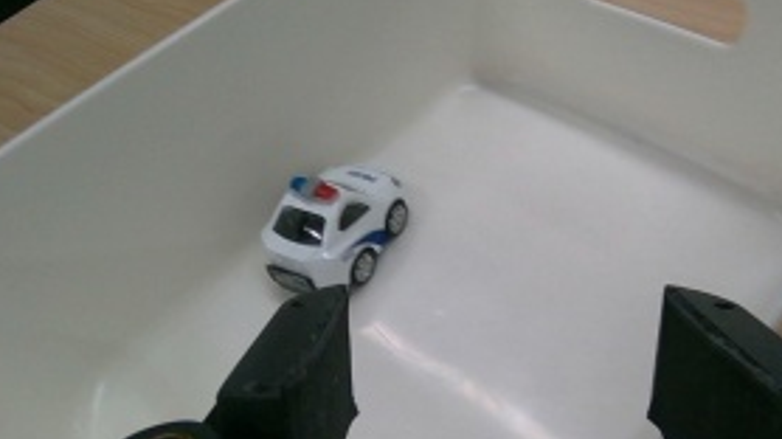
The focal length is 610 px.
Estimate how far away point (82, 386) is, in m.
0.235
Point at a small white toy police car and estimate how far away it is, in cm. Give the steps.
Location: (336, 226)
Endpoints: (261, 235), (407, 220)
Size in pixels = √((407 − 261)² + (235 − 220)²) = 147 px
Actual size ≈ 5.9 cm
Distance from the camera = focal length × actual size / size in pixels = 610 × 5.9 / 147 = 24.5 cm
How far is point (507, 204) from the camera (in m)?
0.264
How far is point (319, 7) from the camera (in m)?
0.237
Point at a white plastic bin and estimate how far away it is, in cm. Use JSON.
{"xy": [755, 142], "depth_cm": 23.3}
